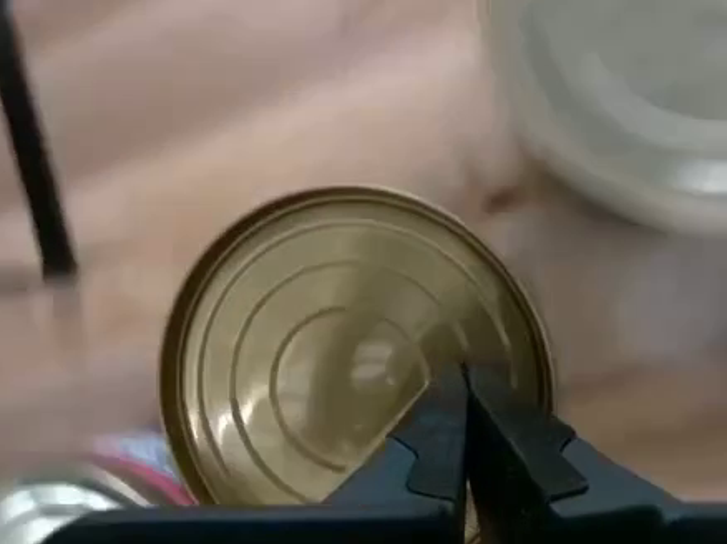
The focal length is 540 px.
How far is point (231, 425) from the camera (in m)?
0.12
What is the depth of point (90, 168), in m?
0.14
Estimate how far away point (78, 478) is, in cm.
14.5
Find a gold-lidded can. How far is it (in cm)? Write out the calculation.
Position in the image: (347, 292)
Endpoints: (161, 405), (505, 267)
Apparent size = √((505 - 161)² + (405 - 267)²) = 371 px
Real size ≈ 8.5 cm
Distance from the camera = focal length × real size / apparent size = 540 × 8.5 / 371 = 12.4 cm
